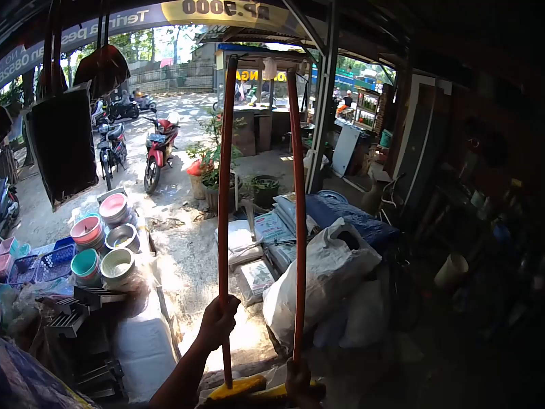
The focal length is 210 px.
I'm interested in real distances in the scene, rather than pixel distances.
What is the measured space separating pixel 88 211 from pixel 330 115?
2.207m

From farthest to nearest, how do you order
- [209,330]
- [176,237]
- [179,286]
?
[176,237], [179,286], [209,330]

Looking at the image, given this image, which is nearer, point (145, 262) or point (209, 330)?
point (209, 330)

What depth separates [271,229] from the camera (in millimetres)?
2076

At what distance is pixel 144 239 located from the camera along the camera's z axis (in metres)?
1.392

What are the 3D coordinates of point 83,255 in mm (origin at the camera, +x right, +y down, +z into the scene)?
(-1213, 328, 917)

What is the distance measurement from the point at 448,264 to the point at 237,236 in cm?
221.6

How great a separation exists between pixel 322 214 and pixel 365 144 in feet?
7.099

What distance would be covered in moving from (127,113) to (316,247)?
9.407 meters

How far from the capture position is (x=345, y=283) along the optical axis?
40.53 inches

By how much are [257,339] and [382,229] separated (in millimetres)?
1206

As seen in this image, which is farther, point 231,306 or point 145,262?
point 145,262

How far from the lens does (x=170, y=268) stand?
170.8 centimetres

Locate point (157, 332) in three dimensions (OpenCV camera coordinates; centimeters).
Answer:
(-63.5, 71.9, 88.5)

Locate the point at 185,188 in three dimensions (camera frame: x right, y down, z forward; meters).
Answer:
(-1.265, -0.236, 2.878)

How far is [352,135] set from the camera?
3.253 metres

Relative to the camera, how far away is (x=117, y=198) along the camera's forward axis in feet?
4.216

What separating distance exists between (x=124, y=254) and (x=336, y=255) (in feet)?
4.160

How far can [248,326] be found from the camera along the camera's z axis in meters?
1.367

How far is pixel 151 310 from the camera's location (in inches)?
38.50

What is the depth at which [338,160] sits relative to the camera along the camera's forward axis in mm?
3644

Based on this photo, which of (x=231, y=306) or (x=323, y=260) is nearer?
(x=231, y=306)

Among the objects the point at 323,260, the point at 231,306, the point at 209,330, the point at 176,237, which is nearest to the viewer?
the point at 209,330
